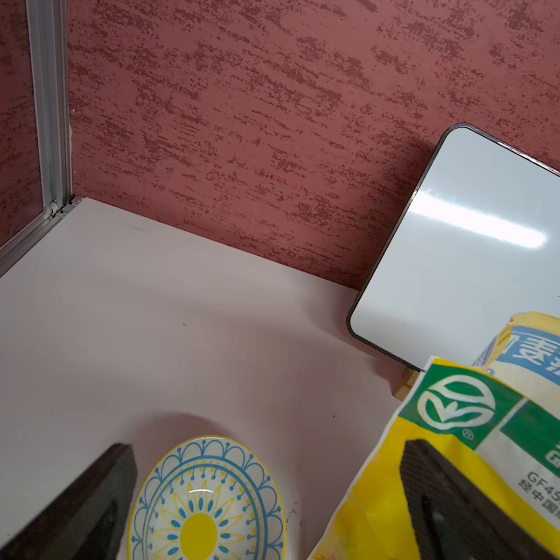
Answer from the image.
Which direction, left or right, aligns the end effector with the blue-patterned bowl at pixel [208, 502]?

Left.

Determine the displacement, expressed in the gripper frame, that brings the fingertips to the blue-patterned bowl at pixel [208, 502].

2.2 inches to the left, then 8.3 inches down, then 4.2 inches forward.

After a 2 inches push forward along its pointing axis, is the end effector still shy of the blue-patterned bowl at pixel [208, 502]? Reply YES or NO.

YES.

